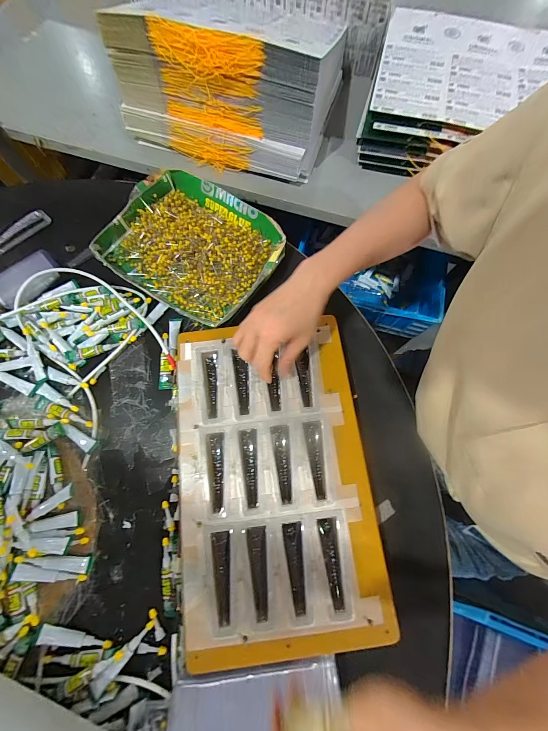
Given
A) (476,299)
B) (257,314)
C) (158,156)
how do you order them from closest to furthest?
(476,299)
(257,314)
(158,156)

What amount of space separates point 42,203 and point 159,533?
601 millimetres

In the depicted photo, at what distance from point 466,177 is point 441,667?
1.649ft

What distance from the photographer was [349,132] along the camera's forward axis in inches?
26.28

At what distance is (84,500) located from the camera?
38.1cm

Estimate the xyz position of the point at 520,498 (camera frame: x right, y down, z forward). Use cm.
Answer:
(16.8, 9.1, 19.8)

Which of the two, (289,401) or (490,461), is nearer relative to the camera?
(490,461)

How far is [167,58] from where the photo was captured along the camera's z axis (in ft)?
1.45

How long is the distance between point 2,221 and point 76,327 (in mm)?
294

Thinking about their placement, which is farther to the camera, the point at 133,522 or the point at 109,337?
the point at 109,337

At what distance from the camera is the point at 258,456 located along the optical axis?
36.0 cm

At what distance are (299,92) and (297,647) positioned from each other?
0.71 m

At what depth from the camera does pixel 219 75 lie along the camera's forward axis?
43.6 cm

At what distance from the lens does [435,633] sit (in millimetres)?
333

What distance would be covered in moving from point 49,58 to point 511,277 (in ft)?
4.09

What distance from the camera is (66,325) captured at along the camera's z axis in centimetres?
45.2

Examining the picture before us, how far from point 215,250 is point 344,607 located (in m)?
0.50

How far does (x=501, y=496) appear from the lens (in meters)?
0.22

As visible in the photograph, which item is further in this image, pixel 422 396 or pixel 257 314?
pixel 422 396

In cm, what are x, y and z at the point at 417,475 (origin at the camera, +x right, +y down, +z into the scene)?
(19.4, 14.8, 39.1)

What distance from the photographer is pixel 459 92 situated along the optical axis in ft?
1.58

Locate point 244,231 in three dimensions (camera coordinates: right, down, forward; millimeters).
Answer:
(-50, -225, 485)

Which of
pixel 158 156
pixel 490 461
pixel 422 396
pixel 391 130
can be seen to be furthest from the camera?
pixel 158 156
